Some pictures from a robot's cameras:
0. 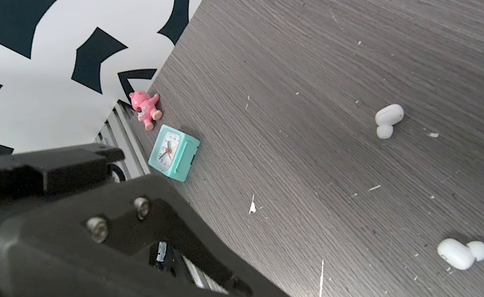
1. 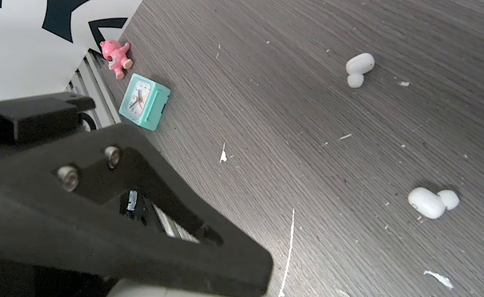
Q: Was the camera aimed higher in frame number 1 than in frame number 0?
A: No.
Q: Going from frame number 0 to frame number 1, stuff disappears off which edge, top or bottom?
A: Top.
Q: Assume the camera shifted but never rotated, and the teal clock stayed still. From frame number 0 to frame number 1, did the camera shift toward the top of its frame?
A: No.
